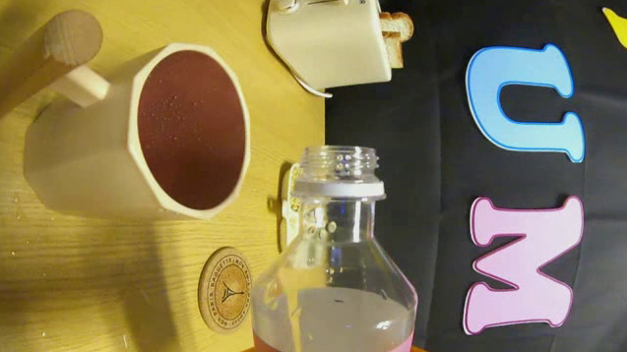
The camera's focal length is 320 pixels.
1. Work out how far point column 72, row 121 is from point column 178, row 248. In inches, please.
~6.0 in
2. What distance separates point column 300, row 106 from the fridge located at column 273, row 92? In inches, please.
no fridge in view
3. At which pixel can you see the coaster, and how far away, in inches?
column 225, row 290, 9.5 in
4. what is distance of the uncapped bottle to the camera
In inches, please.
~3.5 in
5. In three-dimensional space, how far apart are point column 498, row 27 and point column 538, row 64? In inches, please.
~5.9 in
